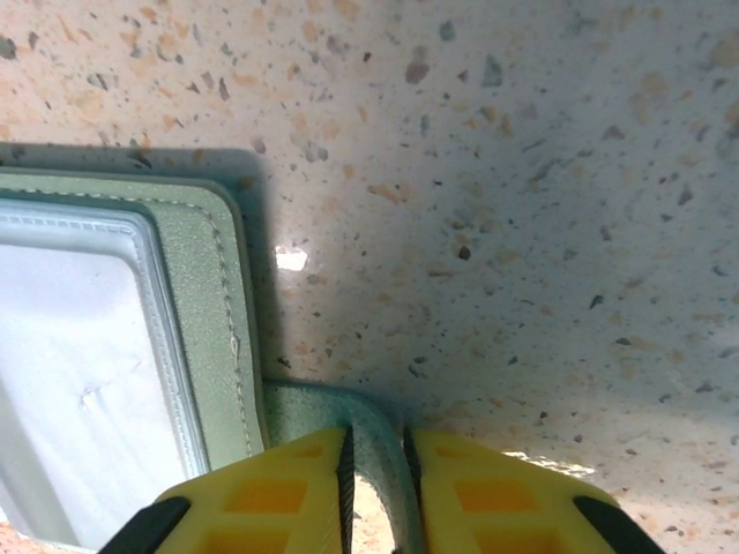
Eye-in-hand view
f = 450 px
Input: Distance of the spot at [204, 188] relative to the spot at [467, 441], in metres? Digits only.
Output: 0.062
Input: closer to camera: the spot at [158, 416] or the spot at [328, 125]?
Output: spot at [328, 125]
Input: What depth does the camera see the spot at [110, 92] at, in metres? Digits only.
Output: 0.069
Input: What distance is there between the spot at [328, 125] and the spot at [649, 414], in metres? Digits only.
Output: 0.073
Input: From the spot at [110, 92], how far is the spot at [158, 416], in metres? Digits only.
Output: 0.064
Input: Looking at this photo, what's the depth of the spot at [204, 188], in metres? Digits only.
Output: 0.071
